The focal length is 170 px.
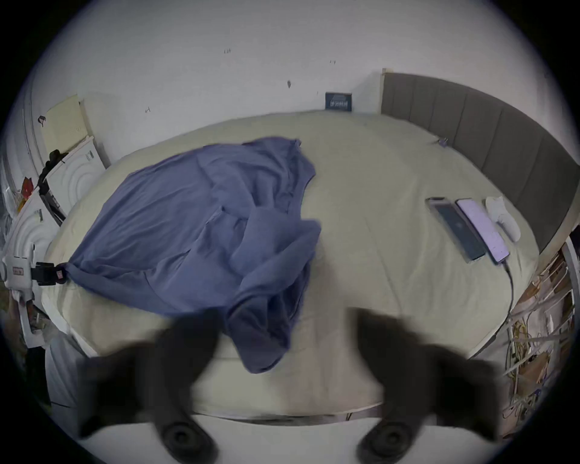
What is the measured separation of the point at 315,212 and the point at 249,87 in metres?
1.031

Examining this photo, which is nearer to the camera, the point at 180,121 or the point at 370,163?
the point at 370,163

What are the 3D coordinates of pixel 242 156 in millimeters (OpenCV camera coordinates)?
(-102, -161, 335)

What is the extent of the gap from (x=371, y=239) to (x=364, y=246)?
0.014 metres

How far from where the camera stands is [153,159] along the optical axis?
18.85 inches

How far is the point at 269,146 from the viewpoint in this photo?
0.359 metres

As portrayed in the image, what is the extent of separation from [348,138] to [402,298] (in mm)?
365

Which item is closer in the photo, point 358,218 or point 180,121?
point 358,218

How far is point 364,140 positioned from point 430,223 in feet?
0.863

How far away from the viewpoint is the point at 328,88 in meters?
0.798

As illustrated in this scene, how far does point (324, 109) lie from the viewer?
0.591 m

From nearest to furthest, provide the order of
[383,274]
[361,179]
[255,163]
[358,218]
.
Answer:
[383,274]
[358,218]
[361,179]
[255,163]

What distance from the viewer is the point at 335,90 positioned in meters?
0.807

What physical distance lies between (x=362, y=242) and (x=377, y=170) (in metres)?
0.164

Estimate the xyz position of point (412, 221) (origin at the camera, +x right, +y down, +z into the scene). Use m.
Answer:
(0.172, -0.016, 0.203)

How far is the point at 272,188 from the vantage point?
10.53 inches

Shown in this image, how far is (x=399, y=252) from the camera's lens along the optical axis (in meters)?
0.180

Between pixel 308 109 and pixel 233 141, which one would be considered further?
pixel 308 109

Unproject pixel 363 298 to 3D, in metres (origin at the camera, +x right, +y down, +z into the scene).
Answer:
(0.074, 0.067, 0.156)

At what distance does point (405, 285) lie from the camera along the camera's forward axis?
155 millimetres

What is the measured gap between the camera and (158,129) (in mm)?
837

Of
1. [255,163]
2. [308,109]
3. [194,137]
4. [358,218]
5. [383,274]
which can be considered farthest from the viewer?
[308,109]

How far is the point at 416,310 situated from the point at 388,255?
2.82 inches
